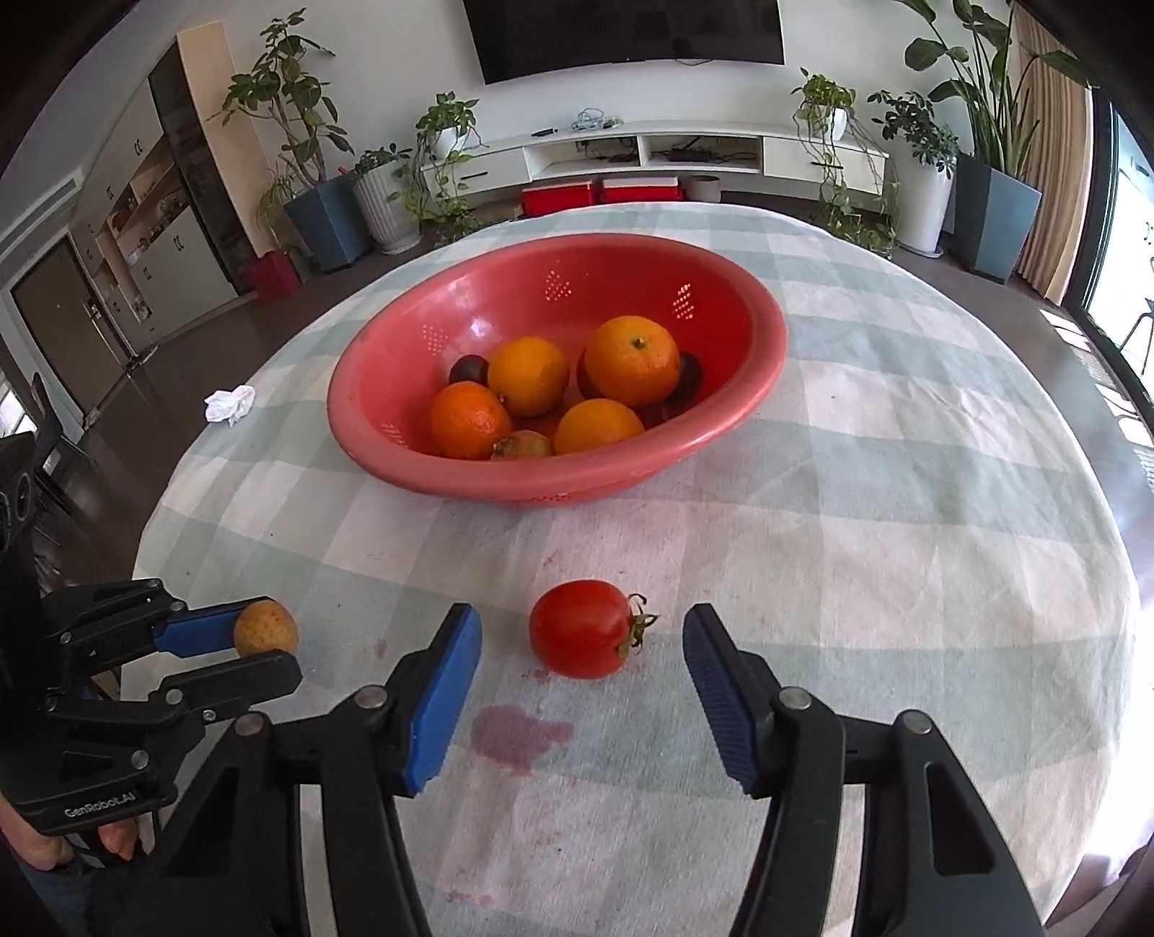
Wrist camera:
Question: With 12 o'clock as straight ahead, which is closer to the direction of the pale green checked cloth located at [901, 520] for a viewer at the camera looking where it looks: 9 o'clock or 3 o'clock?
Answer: 3 o'clock

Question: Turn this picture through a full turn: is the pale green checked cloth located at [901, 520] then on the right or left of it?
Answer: right

